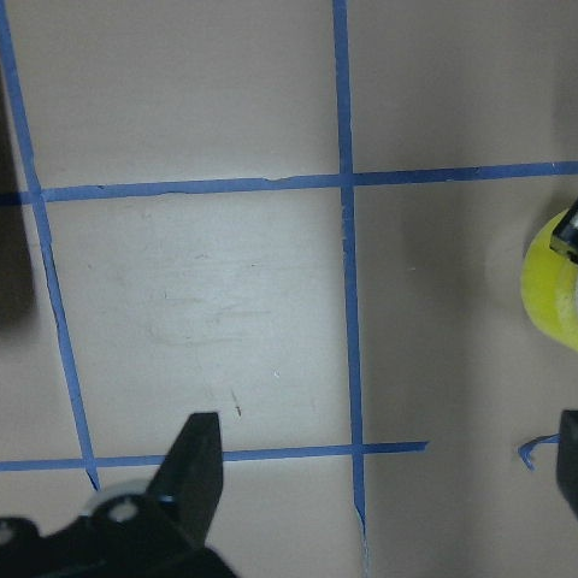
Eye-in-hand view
Figure out the distance from the fingertips to the roll @ <550, 279>. -> The gap is 25.8 cm.
